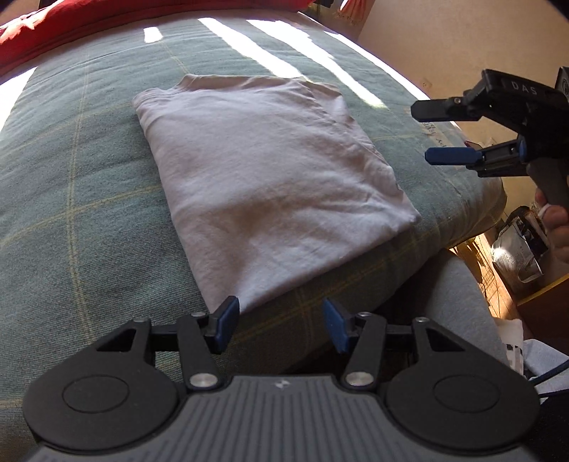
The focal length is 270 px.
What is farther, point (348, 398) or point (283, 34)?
point (283, 34)

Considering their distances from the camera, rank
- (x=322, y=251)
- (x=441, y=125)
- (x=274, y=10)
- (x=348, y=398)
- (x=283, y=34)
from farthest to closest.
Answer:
(x=274, y=10)
(x=283, y=34)
(x=441, y=125)
(x=322, y=251)
(x=348, y=398)

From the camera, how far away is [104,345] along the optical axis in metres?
0.07

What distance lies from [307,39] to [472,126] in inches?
45.51

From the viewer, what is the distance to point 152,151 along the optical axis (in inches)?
8.43

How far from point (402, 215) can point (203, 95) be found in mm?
251

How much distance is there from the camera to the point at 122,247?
6.99 inches

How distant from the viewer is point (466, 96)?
0.13 m

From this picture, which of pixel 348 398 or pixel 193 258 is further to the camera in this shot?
pixel 193 258

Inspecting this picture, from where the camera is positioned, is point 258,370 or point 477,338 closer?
point 258,370

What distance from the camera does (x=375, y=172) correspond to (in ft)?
0.83

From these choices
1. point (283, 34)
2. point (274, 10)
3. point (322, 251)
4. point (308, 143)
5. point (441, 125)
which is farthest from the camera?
point (274, 10)

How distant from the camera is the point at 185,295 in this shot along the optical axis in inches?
6.87

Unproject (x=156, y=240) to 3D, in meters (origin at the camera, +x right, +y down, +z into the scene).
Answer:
(-0.095, 0.003, 0.188)

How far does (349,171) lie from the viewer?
0.816 ft

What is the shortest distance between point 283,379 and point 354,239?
0.17 meters

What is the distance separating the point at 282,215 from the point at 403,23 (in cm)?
175.6

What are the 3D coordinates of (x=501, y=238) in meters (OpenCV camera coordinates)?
(1.150, 0.010, 1.032)

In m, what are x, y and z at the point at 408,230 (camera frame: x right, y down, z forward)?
(0.134, -0.007, 0.258)

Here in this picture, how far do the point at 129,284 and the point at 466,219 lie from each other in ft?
1.41

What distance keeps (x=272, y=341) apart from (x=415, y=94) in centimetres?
62.7

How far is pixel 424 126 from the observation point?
16.26 inches

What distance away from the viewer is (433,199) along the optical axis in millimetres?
303
